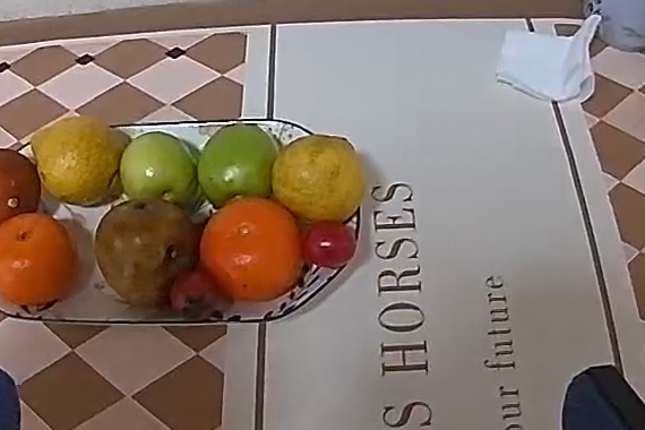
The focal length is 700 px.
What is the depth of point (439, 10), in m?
0.597
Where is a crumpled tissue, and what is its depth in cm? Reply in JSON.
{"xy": [545, 67], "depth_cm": 53.3}
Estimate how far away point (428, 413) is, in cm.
39.2
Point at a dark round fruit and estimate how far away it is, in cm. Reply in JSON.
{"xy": [2, 186], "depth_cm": 44.0}
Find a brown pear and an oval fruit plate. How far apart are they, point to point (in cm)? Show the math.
Brown pear: at (147, 251), depth ≈ 39.9 cm
Oval fruit plate: at (113, 310), depth ≈ 43.8 cm
Gap across the image ≈ 5.4 cm
Depth gap = 43.8 − 39.9 = 3.9 cm
Straight-line distance = √(gap across the image² + depth gap²) = √(5.4² + 3.9²) = 6.7 cm
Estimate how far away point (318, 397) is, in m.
0.404
